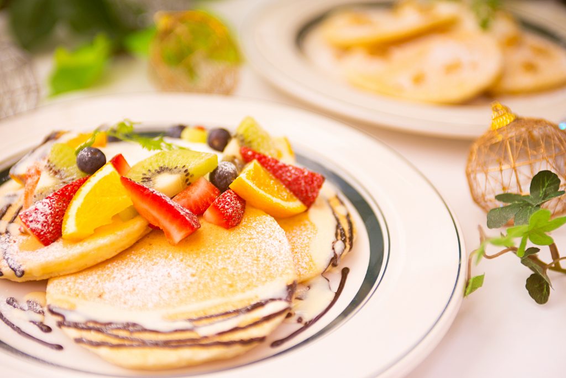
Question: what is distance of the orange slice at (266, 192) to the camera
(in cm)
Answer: Roughly 36.1 centimetres.

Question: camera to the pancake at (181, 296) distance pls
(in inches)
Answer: It's roughly 12.6 inches from the lens.

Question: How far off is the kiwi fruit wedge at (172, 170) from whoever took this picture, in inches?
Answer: 14.3 inches, roughly.

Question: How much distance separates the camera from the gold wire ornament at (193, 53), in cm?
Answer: Approximately 50.3 centimetres.

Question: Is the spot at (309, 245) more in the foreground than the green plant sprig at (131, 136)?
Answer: yep

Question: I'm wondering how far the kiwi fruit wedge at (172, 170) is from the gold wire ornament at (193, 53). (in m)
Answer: They're about 0.163 metres apart.

